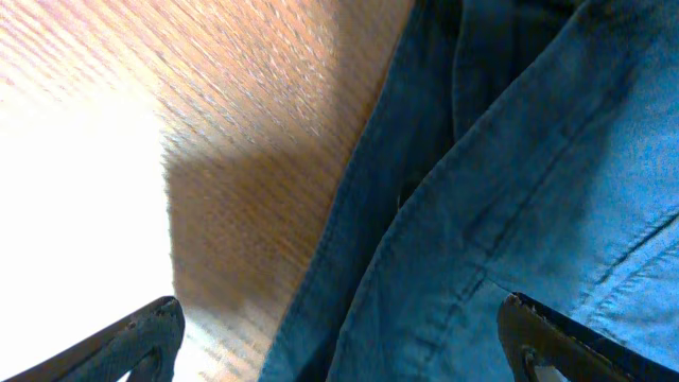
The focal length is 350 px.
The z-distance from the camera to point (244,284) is 4.8 inches.
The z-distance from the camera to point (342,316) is 5.2 inches.
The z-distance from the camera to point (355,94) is 4.7 inches.
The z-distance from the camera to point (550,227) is 5.7 inches.
